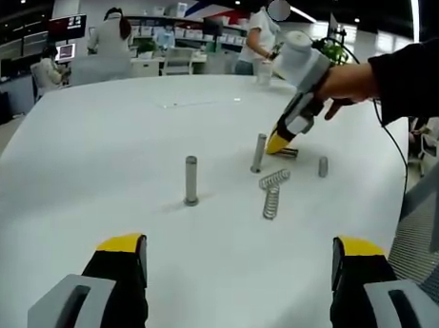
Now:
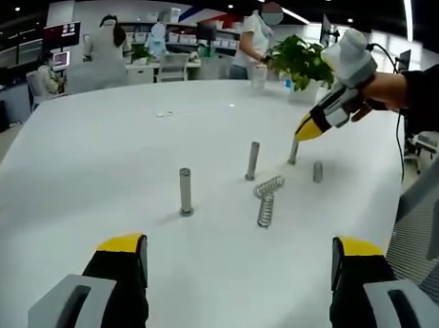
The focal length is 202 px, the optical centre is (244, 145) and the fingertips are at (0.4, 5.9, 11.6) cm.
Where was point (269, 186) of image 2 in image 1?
[274, 179]
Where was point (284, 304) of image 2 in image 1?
[287, 299]
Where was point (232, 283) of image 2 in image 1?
[235, 276]
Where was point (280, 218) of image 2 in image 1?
[284, 211]
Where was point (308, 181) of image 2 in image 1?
[313, 175]
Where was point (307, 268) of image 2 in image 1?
[308, 265]
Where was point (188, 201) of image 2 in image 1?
[193, 190]
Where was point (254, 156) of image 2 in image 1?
[261, 148]
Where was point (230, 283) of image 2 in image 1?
[234, 276]
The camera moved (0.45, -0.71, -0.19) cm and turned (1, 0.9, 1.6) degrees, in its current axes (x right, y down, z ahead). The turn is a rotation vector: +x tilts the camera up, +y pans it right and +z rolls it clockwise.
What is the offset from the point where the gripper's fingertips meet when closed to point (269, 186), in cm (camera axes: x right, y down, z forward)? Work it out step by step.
Match in image 1: (274, 179)
Lens distortion: small
Without the rotation = (274, 179) rotated by (-1, -0.9, -1.6) degrees = (272, 182)
Parallax in y = 182 - 186 = -4 px, too small to triangulate
Estimated depth ~ 27.8 cm
Right of the camera ~ 3.5 cm
Down from the camera ~ 5.8 cm
From the fingertips = (right, down, depth) - fingertips = (3.5, 5.8, 27.8) - (0.4, 5.9, 11.6) = (3.1, -0.1, 16.2) cm
Would the fingertips close on that exact spot? no
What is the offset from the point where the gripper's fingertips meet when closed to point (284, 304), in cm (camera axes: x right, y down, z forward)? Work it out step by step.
Match in image 1: (287, 299)
Lens distortion: too large to triangulate
Estimated depth ~ 13.0 cm
Right of the camera ~ 3.4 cm
Down from the camera ~ 13.6 cm
From the fingertips = (right, down, depth) - fingertips = (3.4, 13.6, 13.0) - (0.4, 5.9, 11.6) = (3.0, 7.7, 1.4) cm
Would the fingertips close on that exact spot? no
